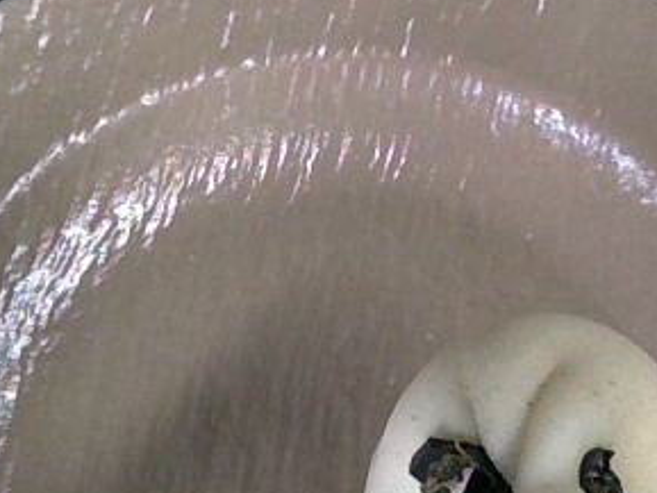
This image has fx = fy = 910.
Prompt: What's the depth of the surface at (467, 385) in this frame, in inches?
Response: 3.7 inches

Prompt: Would the surface at (533, 119) be more than 3 inches from the camera in this shot?
Response: yes

Prompt: Give the depth of the surface at (389, 385) relative to the camera. Answer in inches.
Response: 6.3 inches

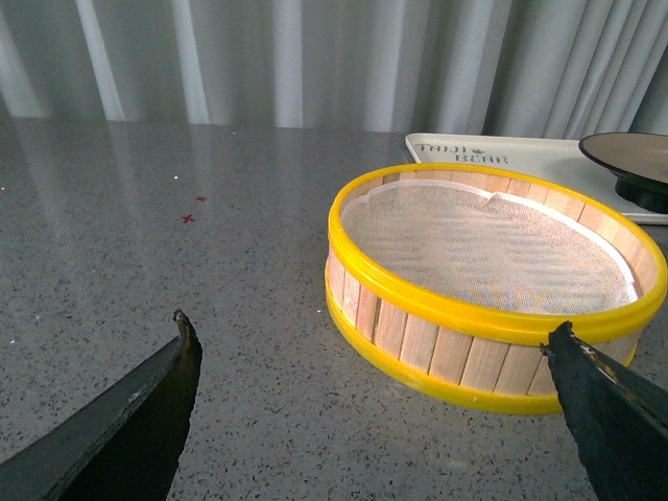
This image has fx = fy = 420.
Prompt: What's the depth of the surface at (426, 337) in this frame, in inches?
Response: 8.7 inches

Prompt: Would the surface at (88, 193) be more than 34 inches from the camera in this shot?
Response: no

Prompt: Give the depth of the surface at (469, 91) relative to the camera. Answer in inches.
Response: 26.0 inches

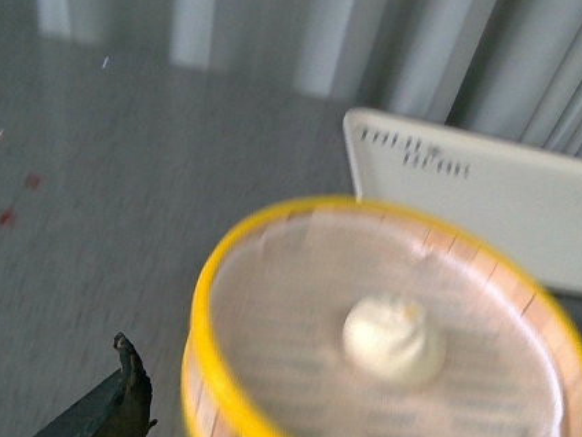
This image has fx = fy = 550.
Prompt: What's the depth of the surface at (248, 371) in this frame, in inches?
Response: 10.9 inches

Prompt: Would the surface at (264, 293) be more than 8 inches from the camera in this shot?
Response: yes

Prompt: Give the depth of the surface at (138, 393) relative to the camera. Answer in inches.
Response: 3.6 inches

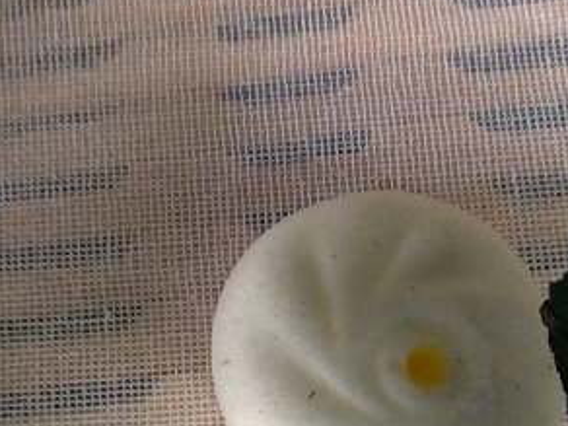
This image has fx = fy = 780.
Prompt: What's the depth of the surface at (541, 393) in this frame, in inches?
Response: 4.5 inches

Prompt: Would the surface at (364, 403) be more than 9 inches from the camera in this shot?
Response: no

Prompt: Give the depth of the surface at (530, 362) relative to the camera. Answer in inches.
Response: 4.5 inches

